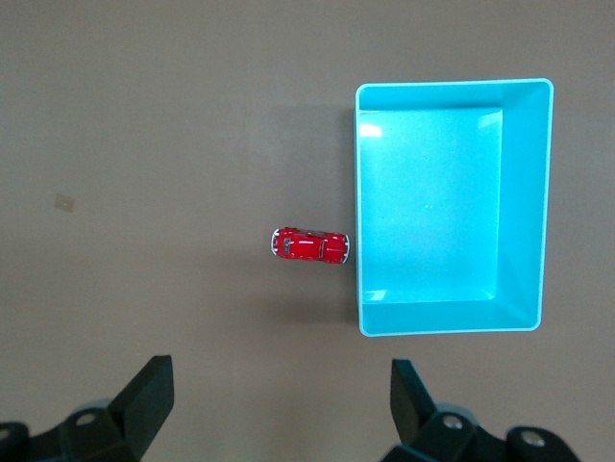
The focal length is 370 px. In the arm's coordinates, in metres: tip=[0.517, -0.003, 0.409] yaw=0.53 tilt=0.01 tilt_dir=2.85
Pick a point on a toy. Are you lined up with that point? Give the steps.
Toy: at (309, 245)
Spot straight below the gripper: (302, 247)
Error right in the image ~ 0.011 m
Error up in the image ~ 0.001 m
Image right, in the arm's axes = (cos(yaw), sin(yaw)) = (cos(0.53), sin(0.53)) = (0.863, 0.506)
Image up, in the arm's axes = (-sin(yaw), cos(yaw)) = (-0.506, 0.863)
Move = error right * image right + error up * image up = 0.011 * (0.863, 0.506) + 0.001 * (-0.506, 0.863) = (0.009, 0.006) m
Goal = tip + move = (0.517, -0.003) + (0.009, 0.006) = (0.526, 0.003) m
Distance to move = sqrt(0.009**2 + 0.006**2) = 0.011 m
Lined up (within 0.02 m)? 0.011 < 0.02, so yes
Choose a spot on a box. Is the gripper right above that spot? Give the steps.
Box: at (451, 328)
Spot straight below the gripper: (302, 247)
Error right in the image ~ 0.199 m
Error up in the image ~ -0.107 m
Image right, in the arm's axes = (cos(yaw), sin(yaw)) = (cos(0.53), sin(0.53)) = (0.863, 0.506)
Image up, in the arm's axes = (-sin(yaw), cos(yaw)) = (-0.506, 0.863)
Move = error right * image right + error up * image up = 0.199 * (0.863, 0.506) + (-0.107) * (-0.506, 0.863) = (0.226, 0.008) m
Goal = tip + move = (0.517, -0.003) + (0.226, 0.008) = (0.743, 0.005) m
Distance to move = sqrt(0.226**2 + 0.008**2) = 0.226 m
Lined up (within 0.02 m)? 0.226 >= 0.02, so no
